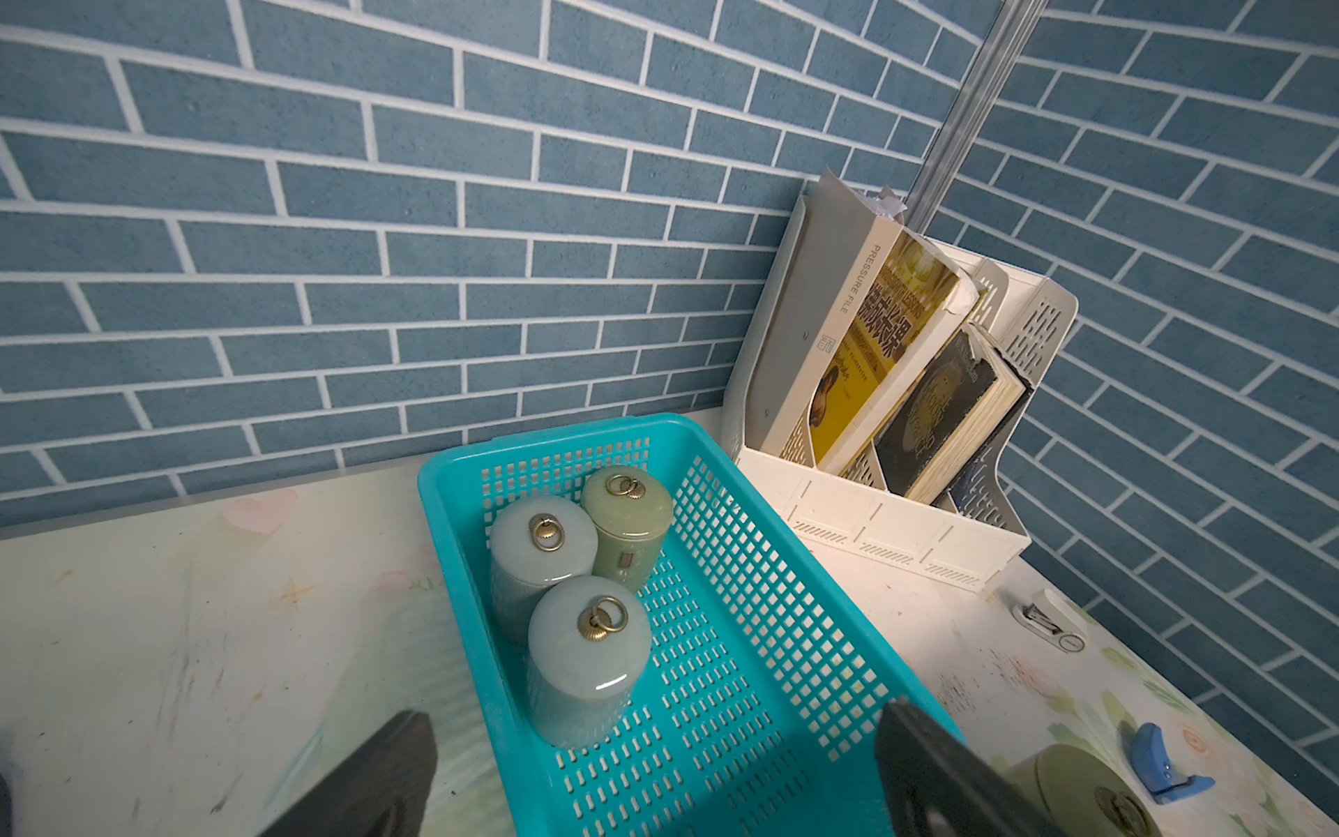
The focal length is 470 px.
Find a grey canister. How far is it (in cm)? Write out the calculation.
Location: (588, 626)
Edge pixels: (529, 660), (645, 665)
Size in the image = sqrt((645 - 529)^2 + (665 - 660)^2) = 116 px
Real size ≈ 7.2 cm
Depth = focal length * real size / size in the image = 470 * 7.2 / 116 = 29.2 cm
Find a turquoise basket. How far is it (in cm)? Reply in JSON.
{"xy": [741, 742], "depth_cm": 36.7}
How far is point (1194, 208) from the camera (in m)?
0.494
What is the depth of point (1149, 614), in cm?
57.8
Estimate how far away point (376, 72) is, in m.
0.321
